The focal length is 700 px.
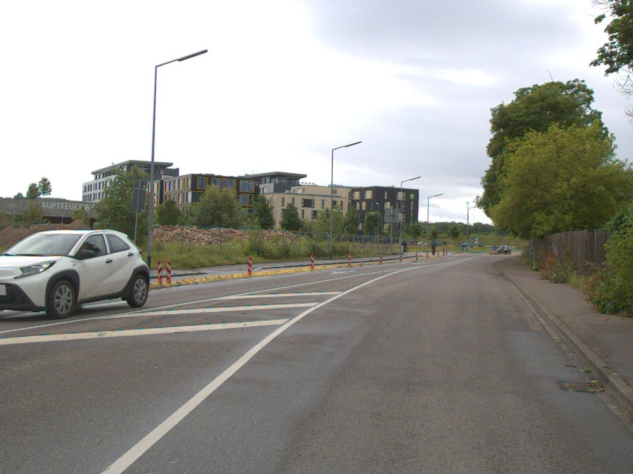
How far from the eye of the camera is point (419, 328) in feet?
40.2

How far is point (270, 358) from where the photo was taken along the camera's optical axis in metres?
8.79

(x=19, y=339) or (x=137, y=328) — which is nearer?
(x=19, y=339)

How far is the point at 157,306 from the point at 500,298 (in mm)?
9603

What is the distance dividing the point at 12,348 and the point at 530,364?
6499 millimetres

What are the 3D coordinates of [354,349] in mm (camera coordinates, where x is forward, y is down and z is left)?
(9739, 1494, -537)

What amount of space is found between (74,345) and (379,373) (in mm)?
3928

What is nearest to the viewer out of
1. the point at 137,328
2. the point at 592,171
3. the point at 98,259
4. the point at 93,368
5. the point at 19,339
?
the point at 93,368

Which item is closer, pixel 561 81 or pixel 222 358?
pixel 222 358

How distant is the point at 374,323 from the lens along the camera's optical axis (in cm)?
1289

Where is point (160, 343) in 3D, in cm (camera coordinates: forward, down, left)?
(948, 136, 208)

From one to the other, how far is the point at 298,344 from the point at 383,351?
46.8 inches

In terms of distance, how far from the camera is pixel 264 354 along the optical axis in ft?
29.6

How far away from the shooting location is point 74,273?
12466 mm

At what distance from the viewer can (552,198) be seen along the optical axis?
39.3 metres

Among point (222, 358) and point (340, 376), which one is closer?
point (340, 376)

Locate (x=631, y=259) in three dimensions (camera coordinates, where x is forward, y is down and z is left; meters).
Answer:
(14.56, 0.45, -6.70)

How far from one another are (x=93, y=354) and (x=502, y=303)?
12.0 m

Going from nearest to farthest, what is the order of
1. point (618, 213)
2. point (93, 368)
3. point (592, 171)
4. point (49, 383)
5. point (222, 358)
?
point (49, 383) → point (93, 368) → point (222, 358) → point (618, 213) → point (592, 171)

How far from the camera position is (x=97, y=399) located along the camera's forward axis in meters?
6.25

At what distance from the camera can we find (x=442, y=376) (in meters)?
8.03

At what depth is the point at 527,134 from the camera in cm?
4406

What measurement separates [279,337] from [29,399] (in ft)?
15.8
